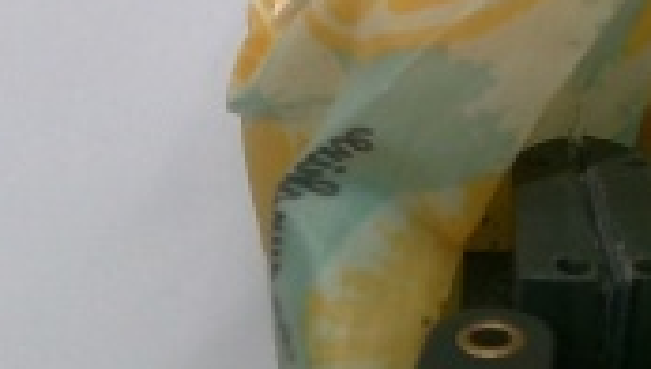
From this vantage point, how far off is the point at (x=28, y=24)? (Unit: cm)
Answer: It's about 21.1 cm away.
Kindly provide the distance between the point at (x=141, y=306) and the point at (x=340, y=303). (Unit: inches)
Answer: Somewhere around 3.2 in.
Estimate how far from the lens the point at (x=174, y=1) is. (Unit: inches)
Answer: The point at (x=174, y=1) sits about 7.9 in away.
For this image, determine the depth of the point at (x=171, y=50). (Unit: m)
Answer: It's about 0.193 m away.
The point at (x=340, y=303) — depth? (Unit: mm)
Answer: Roughly 89 mm from the viewpoint.
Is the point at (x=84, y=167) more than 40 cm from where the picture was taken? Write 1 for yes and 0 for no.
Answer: 0
